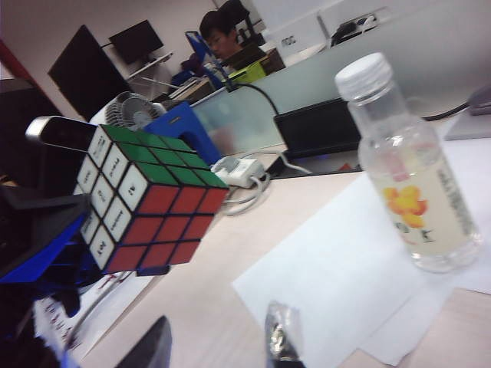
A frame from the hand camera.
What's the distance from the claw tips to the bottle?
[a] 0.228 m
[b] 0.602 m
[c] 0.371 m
a
